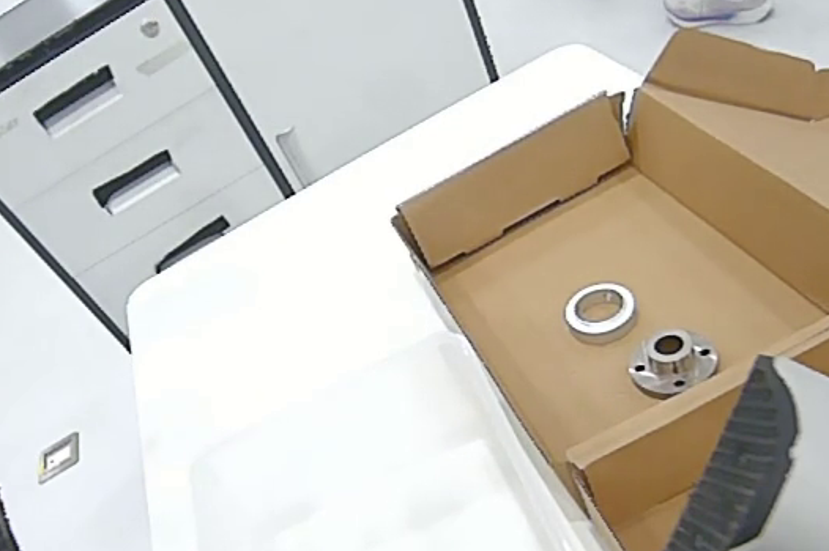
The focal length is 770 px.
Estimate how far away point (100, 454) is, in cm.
179.7
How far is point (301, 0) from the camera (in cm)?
101.3
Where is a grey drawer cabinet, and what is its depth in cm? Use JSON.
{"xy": [224, 52], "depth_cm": 102.5}
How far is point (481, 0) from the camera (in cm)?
256.6
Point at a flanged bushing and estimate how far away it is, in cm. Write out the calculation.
Pixel: (667, 359)
Endpoints: (633, 383), (708, 342)
Size in the image = √((708 − 633)² + (383 − 342)²) = 85 px
True size ≈ 5.7 cm
Depth = focal length × true size / size in the image = 770 × 5.7 / 85 = 51.6 cm
